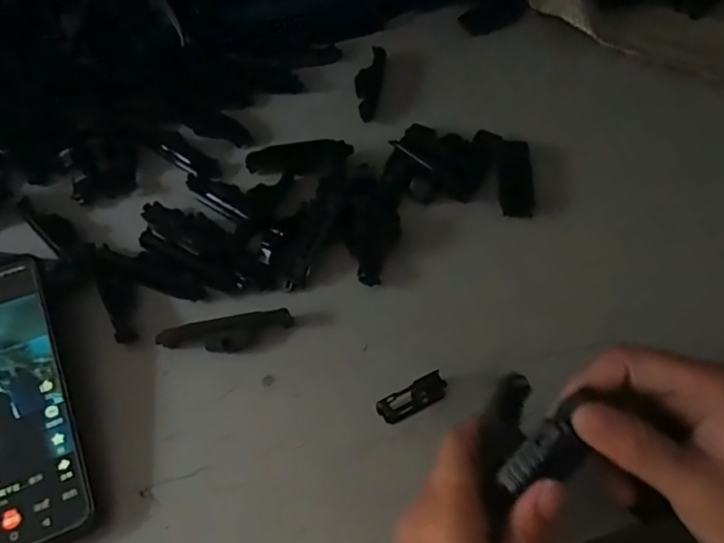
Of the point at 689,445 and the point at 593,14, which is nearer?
the point at 689,445

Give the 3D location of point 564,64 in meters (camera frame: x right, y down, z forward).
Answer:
(0.169, -0.173, 0.450)

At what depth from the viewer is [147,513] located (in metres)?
0.29

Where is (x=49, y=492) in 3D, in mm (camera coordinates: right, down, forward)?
(-161, 114, 278)

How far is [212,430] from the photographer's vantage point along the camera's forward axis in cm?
30.9

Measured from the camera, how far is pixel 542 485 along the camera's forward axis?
0.717 ft

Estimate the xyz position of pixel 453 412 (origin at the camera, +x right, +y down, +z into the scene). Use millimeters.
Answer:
(53, 81, 309)

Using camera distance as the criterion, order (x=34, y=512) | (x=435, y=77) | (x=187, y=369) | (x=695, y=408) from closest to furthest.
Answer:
(x=695, y=408) < (x=34, y=512) < (x=187, y=369) < (x=435, y=77)

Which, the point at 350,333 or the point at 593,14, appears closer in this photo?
the point at 350,333

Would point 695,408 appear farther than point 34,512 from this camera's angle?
No

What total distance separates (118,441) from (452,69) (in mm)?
375

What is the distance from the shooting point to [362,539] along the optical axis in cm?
27.9

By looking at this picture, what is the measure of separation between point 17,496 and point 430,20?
46.9 cm

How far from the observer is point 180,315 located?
1.127ft

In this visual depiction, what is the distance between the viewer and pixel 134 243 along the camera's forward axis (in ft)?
1.20

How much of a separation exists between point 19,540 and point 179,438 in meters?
0.09

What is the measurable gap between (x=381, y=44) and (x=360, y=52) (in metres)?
0.03

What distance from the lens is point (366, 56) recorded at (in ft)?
1.50

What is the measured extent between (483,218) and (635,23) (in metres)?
0.26

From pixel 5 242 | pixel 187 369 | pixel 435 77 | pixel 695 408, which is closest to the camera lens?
pixel 695 408

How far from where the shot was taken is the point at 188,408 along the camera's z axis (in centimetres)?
31.5

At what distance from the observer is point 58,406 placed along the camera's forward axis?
0.980 feet
